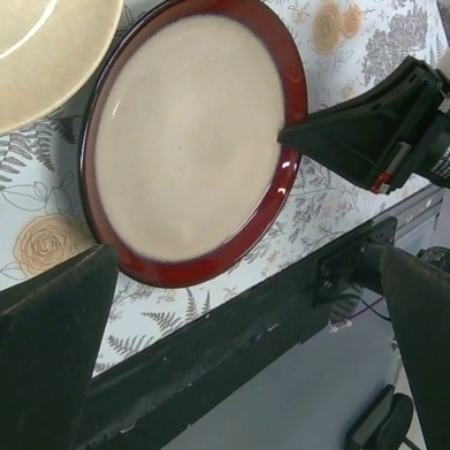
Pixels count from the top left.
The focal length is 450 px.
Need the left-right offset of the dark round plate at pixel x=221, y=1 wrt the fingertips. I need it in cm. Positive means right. -1.9
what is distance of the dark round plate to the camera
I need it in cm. 27.8
